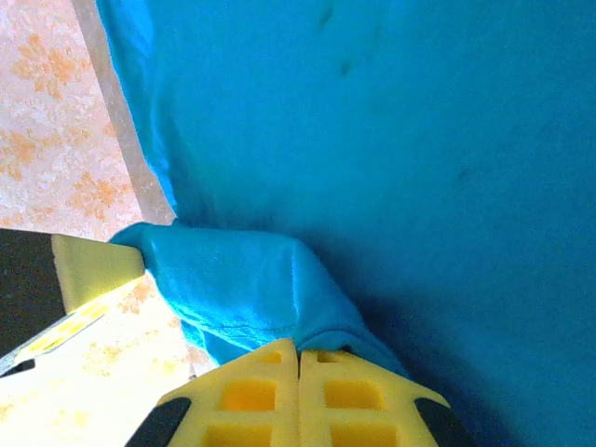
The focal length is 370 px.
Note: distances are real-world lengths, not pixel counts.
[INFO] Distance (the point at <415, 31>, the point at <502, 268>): 0.054 m
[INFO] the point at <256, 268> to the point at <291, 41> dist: 0.077 m
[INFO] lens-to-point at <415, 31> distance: 0.076 m
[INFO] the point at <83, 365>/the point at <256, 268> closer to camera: The point at <256, 268>
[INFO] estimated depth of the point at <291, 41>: 0.107 m
